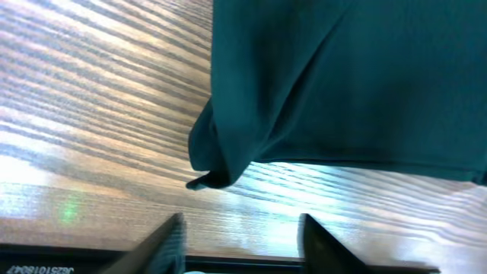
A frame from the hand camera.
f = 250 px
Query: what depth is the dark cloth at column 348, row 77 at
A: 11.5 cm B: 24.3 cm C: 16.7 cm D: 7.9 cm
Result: C
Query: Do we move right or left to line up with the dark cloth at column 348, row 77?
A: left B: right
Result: B
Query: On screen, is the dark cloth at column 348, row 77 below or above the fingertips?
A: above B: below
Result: A
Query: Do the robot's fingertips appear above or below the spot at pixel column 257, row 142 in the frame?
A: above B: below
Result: B
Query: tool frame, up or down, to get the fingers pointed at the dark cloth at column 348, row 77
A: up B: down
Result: A
